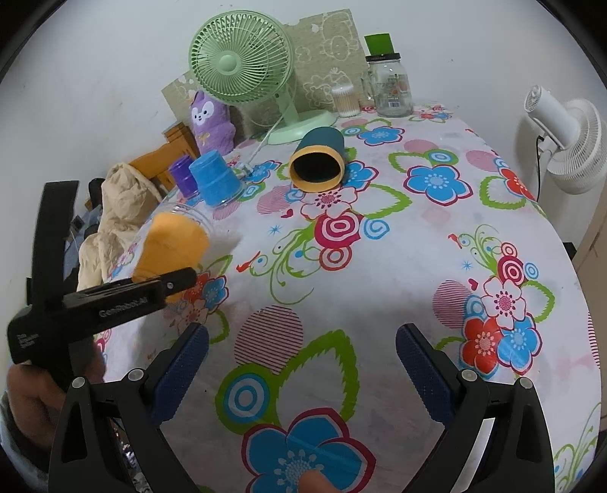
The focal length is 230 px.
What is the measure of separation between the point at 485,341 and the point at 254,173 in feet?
1.343

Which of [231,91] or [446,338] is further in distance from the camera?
[231,91]

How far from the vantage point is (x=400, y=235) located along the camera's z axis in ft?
0.638

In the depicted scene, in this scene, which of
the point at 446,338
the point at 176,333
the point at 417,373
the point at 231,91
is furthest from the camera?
the point at 231,91

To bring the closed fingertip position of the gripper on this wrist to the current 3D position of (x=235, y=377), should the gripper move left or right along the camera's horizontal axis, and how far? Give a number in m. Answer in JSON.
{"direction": "left", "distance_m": 0.052}

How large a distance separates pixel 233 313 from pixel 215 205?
206 millimetres

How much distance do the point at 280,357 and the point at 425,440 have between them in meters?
0.116

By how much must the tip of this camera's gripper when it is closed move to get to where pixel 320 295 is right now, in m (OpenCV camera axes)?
(0.013, -0.008, 0.055)

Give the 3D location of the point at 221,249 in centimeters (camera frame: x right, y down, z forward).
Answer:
(-9.7, -1.2, 27.3)

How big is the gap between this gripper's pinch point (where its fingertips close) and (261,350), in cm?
6.0

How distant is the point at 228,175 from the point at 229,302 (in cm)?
20.5

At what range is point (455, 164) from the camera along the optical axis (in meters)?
0.234

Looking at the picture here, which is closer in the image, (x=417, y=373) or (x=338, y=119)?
(x=417, y=373)

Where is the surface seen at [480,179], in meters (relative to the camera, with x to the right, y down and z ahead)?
(0.210, -0.094, 0.203)

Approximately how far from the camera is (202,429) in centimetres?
13.4

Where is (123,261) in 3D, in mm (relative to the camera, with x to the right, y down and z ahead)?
(-367, 5, 380)

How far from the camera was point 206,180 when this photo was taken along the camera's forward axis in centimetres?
31.2

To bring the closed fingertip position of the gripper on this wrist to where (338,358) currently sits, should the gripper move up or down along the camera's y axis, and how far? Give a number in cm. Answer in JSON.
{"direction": "down", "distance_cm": 3.0}

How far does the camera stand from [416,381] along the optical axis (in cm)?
8.2

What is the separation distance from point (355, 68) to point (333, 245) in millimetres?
516

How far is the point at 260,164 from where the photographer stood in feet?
1.362

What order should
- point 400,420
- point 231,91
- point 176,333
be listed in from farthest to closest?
point 231,91 → point 176,333 → point 400,420

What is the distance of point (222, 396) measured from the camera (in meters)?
0.150

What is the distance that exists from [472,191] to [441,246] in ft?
0.315

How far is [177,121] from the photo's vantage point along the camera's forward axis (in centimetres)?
59.4

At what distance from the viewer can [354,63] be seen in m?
0.411

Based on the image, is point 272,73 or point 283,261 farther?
point 272,73
